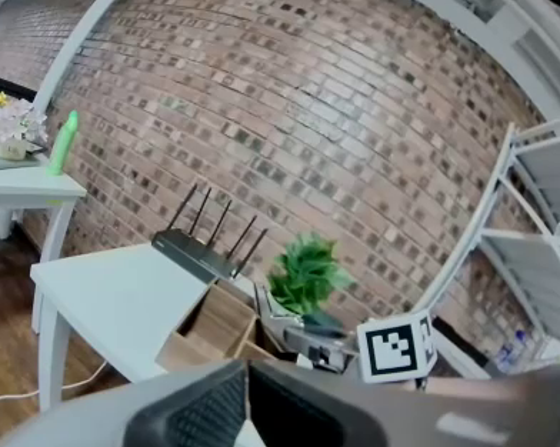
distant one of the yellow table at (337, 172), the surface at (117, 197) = not found
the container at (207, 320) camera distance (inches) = 13.6
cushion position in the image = not in frame
